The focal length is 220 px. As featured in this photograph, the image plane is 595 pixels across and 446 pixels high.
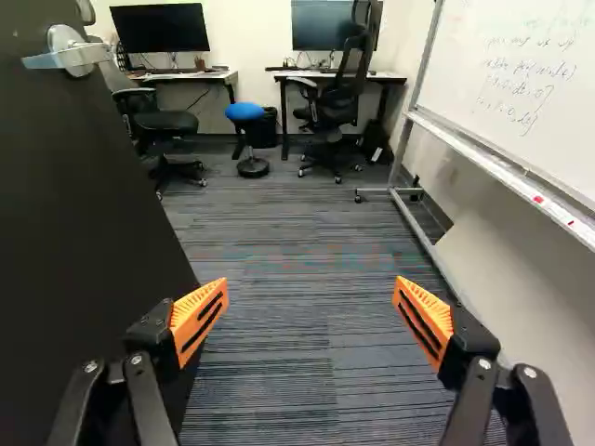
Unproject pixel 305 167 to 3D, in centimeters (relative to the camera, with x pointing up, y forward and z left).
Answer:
(64.4, 218.2, 0.7)

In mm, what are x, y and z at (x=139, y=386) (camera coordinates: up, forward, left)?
(-65, 91, 70)

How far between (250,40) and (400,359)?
9.497 feet

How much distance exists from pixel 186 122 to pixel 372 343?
195.4 centimetres

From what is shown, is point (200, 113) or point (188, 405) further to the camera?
point (200, 113)

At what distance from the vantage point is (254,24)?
207.9 centimetres

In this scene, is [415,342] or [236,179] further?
[236,179]

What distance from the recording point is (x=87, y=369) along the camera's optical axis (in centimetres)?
9.7

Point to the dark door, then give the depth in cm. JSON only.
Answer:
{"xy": [84, 241], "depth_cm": 39.6}

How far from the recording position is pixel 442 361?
4.63 inches

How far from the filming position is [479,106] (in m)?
0.872

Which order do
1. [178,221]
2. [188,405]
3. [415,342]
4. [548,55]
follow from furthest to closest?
1. [178,221]
2. [415,342]
3. [188,405]
4. [548,55]

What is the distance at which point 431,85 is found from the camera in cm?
118.7

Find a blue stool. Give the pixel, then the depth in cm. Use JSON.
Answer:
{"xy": [244, 111], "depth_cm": 175.5}

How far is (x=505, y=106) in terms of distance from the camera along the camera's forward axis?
756 mm

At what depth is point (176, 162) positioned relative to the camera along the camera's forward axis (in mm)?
2316

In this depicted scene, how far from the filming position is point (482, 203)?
3.471ft

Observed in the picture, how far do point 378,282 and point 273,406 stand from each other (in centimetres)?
75.9

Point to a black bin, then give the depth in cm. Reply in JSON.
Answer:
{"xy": [262, 128], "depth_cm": 254.0}

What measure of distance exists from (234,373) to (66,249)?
0.746 m
